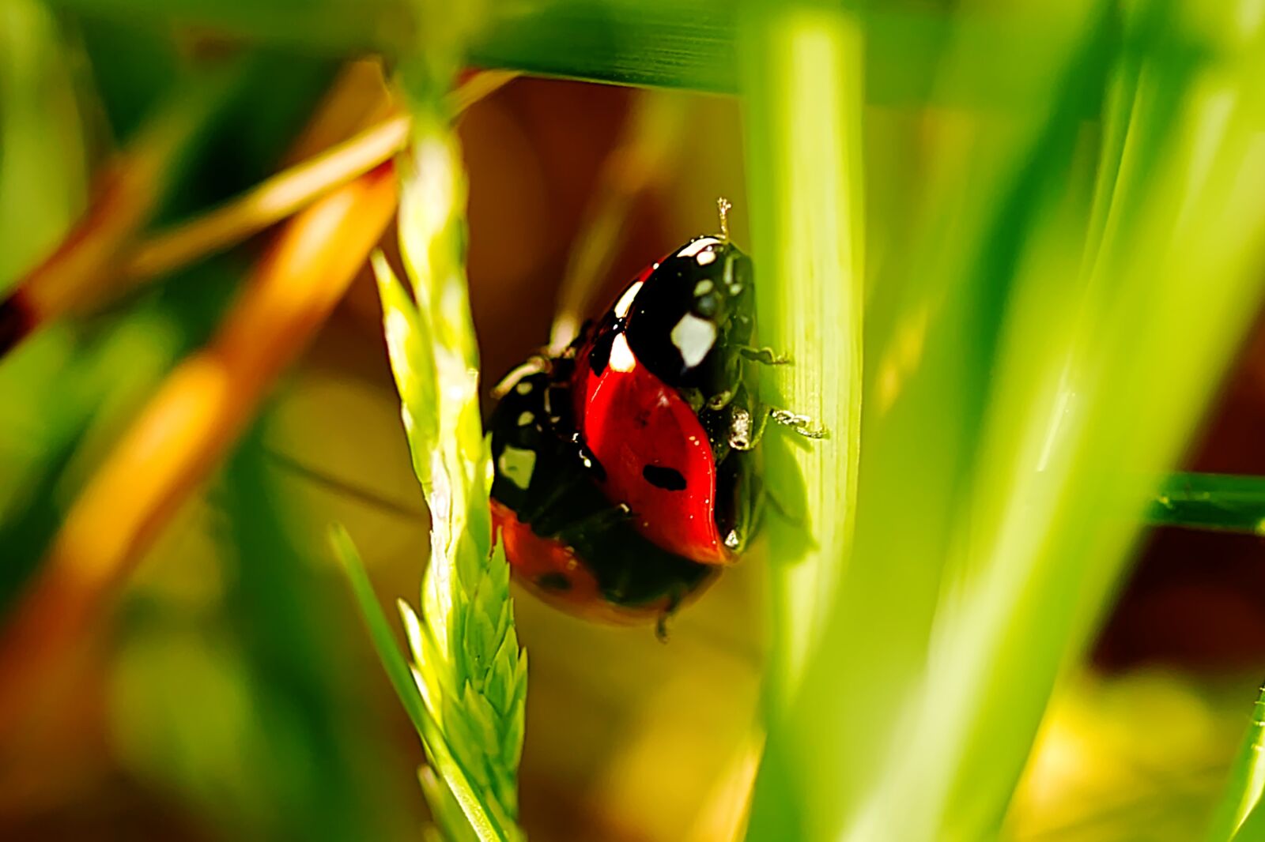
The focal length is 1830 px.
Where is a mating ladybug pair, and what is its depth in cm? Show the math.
Location: (636, 443)
Endpoints: (568, 610), (724, 204)
Size in pixels = √((724 - 568)² + (610 - 204)²) = 435 px
Real size ≈ 1.0 cm
Depth = focal length × real size / size in pixels = 1830 × 1.0 / 435 = 4.2 cm
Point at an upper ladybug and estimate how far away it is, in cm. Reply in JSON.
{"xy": [678, 400], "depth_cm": 4.1}
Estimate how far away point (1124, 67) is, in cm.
2.9
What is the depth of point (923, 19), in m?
0.033
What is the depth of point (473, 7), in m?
0.037
